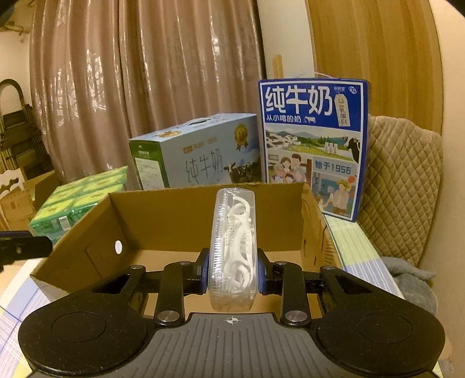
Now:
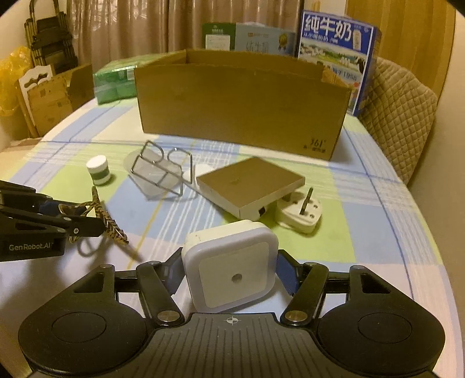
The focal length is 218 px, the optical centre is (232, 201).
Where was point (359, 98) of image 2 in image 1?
[357, 195]
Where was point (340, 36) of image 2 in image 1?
[317, 111]
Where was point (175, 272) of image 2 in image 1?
on the gripper
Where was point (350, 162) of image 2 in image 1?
hidden
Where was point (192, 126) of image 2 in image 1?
hidden
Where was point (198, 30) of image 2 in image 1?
[160, 118]
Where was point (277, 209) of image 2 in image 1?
out of view
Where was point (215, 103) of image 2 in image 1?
hidden
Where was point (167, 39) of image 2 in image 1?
[130, 132]
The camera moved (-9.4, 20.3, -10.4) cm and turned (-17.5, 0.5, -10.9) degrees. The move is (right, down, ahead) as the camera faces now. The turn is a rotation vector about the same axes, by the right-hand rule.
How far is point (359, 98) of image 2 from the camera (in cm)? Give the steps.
In image 1: (357, 195)
Lens distortion: too large to triangulate
Depth by eye ≈ 46.6 cm
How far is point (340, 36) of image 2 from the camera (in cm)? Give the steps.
In image 1: (317, 111)
Lens distortion: too large to triangulate
Depth by eye ≈ 39.7 cm
